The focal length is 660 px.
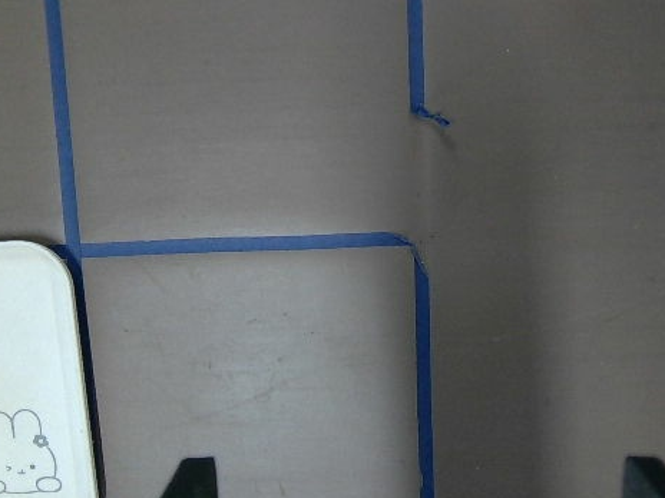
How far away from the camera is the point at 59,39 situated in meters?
0.451

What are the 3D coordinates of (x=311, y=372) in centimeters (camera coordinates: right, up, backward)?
(-1.4, -8.7, -47.4)

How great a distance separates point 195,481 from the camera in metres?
0.135

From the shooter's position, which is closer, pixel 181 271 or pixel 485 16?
pixel 485 16

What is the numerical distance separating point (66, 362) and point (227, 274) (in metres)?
0.130

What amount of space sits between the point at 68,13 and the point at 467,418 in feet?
1.276

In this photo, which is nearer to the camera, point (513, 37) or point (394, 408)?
point (513, 37)

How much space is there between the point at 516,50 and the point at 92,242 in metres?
0.317

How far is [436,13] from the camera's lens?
1.420ft

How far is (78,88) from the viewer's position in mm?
455

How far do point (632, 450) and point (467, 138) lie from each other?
0.253 m

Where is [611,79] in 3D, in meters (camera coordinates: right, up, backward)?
(0.186, 0.114, -0.432)

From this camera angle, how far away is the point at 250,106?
0.449 metres

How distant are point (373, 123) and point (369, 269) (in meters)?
0.100

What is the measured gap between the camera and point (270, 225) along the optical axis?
460 mm

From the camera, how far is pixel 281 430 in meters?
0.481

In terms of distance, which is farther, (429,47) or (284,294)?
(284,294)

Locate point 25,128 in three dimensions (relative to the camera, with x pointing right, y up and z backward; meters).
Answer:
(-0.207, 0.082, -0.461)

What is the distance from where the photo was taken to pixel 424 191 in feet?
1.477

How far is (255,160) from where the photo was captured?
1.491 ft

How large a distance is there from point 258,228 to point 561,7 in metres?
0.251
